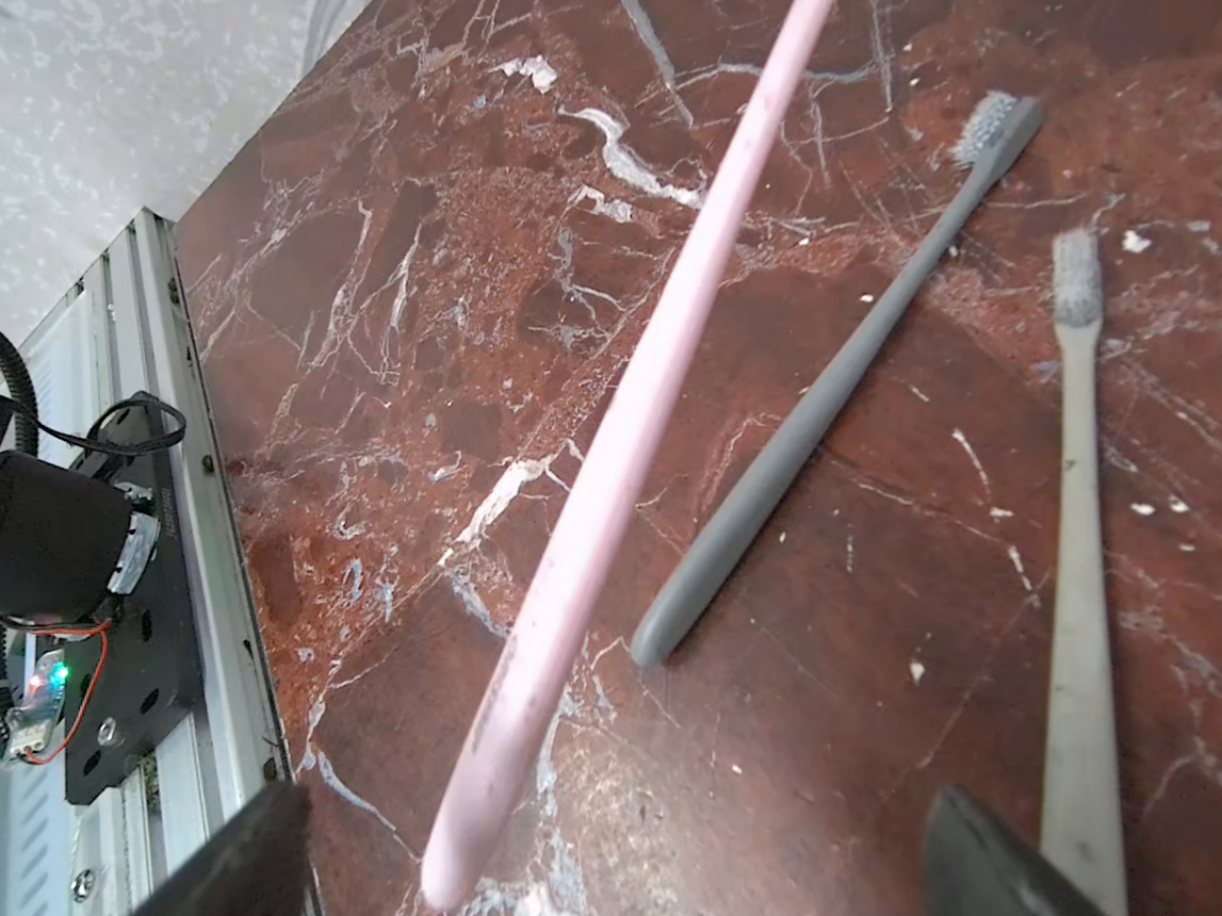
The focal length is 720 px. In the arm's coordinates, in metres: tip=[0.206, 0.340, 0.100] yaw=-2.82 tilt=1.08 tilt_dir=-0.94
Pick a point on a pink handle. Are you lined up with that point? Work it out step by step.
Pink handle: pixel (558, 583)
Where the gripper would land, going straight down: (812, 837)
Error right in the image ~ -0.005 m
Error up in the image ~ 0.028 m
Image right, in the arm's axes = (cos(yaw), sin(yaw)) = (cos(-2.82), sin(-2.82)) = (-0.949, -0.316)
Image up, in the arm's axes = (-sin(yaw), cos(yaw)) = (0.316, -0.949)
Move = error right * image right + error up * image up = -0.005 * (-0.949, -0.316) + 0.028 * (0.316, -0.949) = (0.014, -0.025) m
Target = tip + move = (0.206, 0.340) + (0.014, -0.025) = (0.220, 0.315) m
Distance to move = sqrt(0.014**2 + (-0.025)**2) = 0.029 m
Lined up (within 0.02 m)? 0.029 >= 0.02, so no
